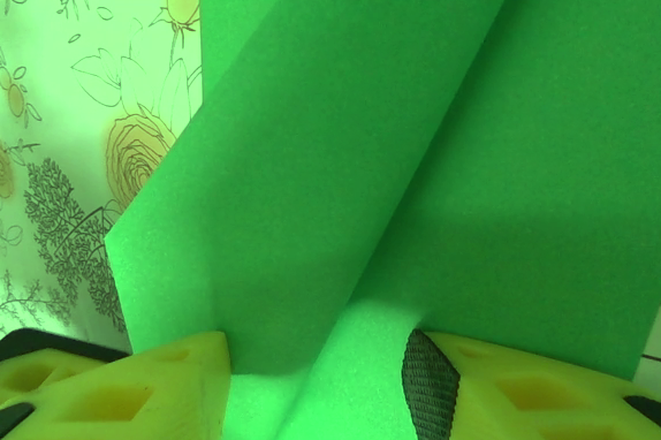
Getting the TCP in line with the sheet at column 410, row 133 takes 1.3cm to the right and 4.8cm up.
